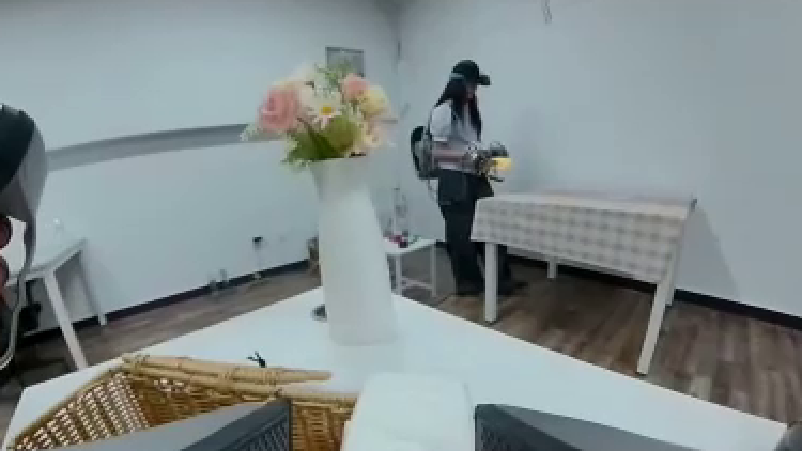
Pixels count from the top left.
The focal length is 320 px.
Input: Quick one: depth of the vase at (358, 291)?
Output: Around 38.7 cm.
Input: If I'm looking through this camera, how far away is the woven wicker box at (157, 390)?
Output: Around 22.6 cm.
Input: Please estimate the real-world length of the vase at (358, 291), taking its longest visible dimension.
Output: Around 23.1 cm.
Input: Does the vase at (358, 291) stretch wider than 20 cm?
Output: No.
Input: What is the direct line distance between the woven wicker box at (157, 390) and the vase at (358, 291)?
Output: Around 23.6 cm.
